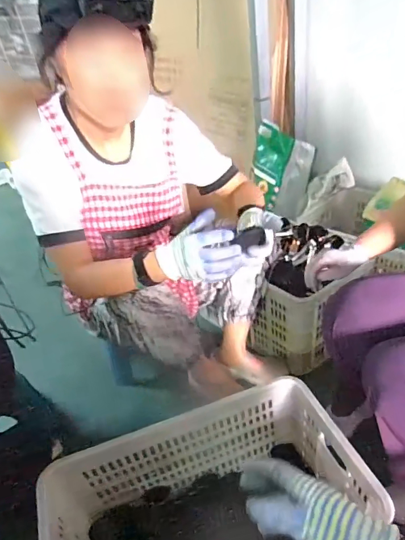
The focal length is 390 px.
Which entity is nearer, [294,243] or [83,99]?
[83,99]

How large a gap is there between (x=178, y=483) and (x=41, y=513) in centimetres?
31.1

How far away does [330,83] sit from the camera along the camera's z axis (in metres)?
1.806

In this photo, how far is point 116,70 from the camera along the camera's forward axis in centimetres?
85.2

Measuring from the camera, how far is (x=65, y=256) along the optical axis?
87.6 cm

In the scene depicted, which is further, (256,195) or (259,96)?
(259,96)

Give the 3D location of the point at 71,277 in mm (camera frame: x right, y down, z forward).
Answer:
(-264, 31, 882)

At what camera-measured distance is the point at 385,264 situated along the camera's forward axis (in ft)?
4.117

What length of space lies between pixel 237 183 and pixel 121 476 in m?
0.732

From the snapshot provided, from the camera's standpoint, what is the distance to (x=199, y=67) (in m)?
2.240

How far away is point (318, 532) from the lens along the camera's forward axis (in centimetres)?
27.9

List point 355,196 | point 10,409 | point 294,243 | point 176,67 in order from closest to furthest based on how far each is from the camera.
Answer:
point 10,409
point 294,243
point 355,196
point 176,67

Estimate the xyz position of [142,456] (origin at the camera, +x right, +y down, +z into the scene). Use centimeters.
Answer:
(-12.1, 37.2, 73.6)

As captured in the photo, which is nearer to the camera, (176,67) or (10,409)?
(10,409)

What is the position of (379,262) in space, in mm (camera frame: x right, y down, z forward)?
(579, -17, 1269)

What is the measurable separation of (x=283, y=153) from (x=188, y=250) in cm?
99.8

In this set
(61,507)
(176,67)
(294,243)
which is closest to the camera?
(61,507)

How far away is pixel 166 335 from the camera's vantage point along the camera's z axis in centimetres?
83.4

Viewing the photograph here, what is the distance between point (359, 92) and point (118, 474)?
168.1 centimetres

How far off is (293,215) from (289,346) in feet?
2.186

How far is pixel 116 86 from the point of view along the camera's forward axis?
0.862m

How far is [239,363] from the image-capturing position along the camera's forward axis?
1.120 metres

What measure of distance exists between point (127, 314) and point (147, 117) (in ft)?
1.501
